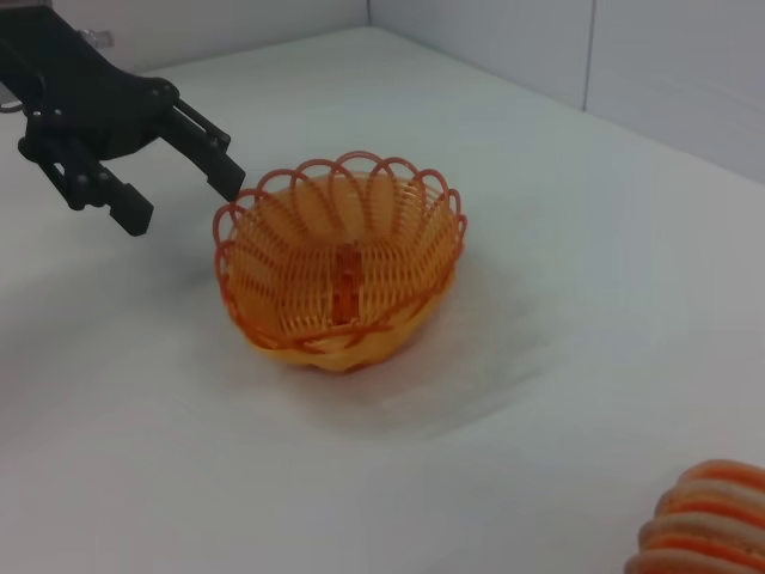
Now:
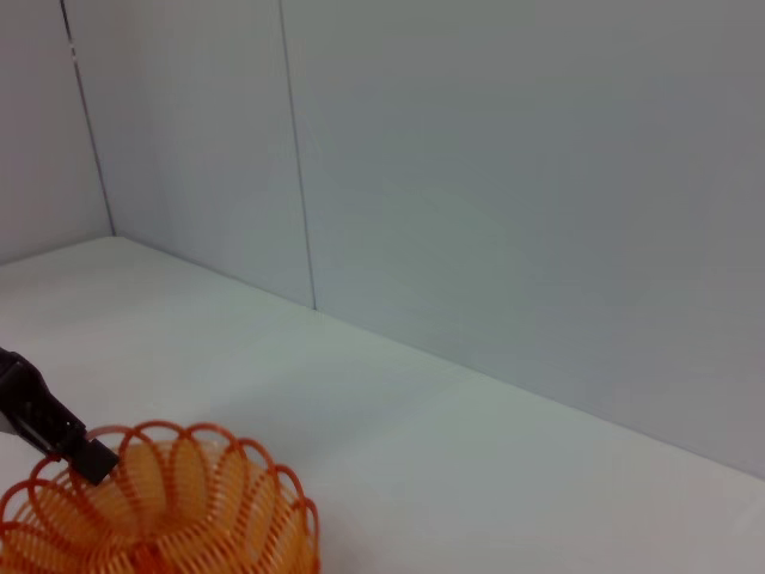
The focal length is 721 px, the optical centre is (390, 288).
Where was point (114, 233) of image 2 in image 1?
[370, 24]
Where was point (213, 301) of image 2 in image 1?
[472, 95]
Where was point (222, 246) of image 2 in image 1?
[486, 39]
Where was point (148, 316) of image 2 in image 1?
[409, 103]
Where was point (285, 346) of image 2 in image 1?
[549, 143]
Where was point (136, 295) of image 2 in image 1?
[396, 84]
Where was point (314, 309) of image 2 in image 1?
[582, 110]
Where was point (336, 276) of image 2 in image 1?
[616, 73]
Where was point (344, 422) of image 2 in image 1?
[618, 220]
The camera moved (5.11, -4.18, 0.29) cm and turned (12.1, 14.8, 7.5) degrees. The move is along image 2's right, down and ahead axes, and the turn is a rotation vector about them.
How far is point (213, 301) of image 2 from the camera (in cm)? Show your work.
Same point in image 1: (472, 95)
Lens distortion: small
Corrected for the turn = (472, 95) rotated by (-12.1, -14.8, -7.5) degrees = (269, 255)
Disparity in x = 269 − 213 = 56 px
Pixels from centre = 269 − 390 = -121 px
Depth = (focal length × move right − pixels from centre × move ahead) ÷ disparity = (721 × 5.11 − (-121) × 0.29) ÷ 56 = (3684.31 − (-35.09)) ÷ 56 = 3719.4 ÷ 56 = 66.4 cm
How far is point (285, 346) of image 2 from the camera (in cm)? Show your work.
Same point in image 1: (549, 143)
Lens distortion: small
Corrected for the turn = (549, 143) rotated by (-12.1, -14.8, -7.5) degrees = (349, 292)
Disparity in x = 349 − 285 = 64 px
Pixels from centre = 349 − 390 = -41 px
Depth = (focal length × move right − pixels from centre × move ahead) ÷ disparity = (721 × 5.11 − (-41) × 0.29) ÷ 64 = (3684.31 − (-11.89)) ÷ 64 = 3696.2 ÷ 64 = 57.8 cm
